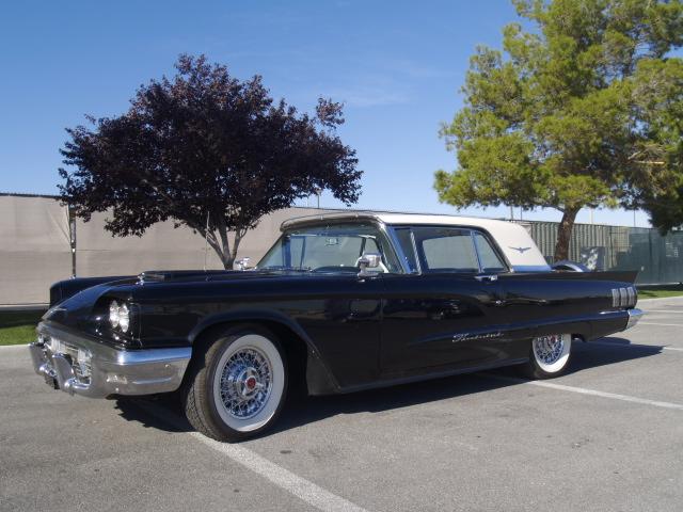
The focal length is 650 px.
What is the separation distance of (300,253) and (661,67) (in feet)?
54.4

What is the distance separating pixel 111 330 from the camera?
412 centimetres

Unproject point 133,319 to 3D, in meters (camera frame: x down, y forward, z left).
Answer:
(0.38, 3.95, 1.26)

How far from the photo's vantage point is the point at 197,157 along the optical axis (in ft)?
39.4

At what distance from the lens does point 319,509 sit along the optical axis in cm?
335

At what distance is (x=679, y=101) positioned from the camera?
18.6m

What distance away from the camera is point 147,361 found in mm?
3943

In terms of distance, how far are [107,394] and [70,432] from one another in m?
0.90

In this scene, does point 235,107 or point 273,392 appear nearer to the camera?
point 273,392

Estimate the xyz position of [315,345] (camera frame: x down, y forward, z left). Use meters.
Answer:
(0.62, 4.57, 0.18)

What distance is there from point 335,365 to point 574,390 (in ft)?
8.79

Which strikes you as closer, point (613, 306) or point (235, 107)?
point (613, 306)

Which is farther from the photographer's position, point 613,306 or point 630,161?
point 630,161

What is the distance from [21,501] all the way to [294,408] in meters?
2.41

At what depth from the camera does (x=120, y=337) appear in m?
4.04

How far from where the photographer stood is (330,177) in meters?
13.5

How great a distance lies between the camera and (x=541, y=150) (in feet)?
63.6

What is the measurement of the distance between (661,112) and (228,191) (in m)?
13.0

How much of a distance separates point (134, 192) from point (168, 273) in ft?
26.1

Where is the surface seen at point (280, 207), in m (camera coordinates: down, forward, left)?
(-1.01, 13.61, 1.28)

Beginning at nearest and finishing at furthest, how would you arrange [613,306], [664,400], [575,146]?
[664,400], [613,306], [575,146]

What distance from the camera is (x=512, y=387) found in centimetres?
624

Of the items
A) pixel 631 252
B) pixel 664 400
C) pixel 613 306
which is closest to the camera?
pixel 664 400
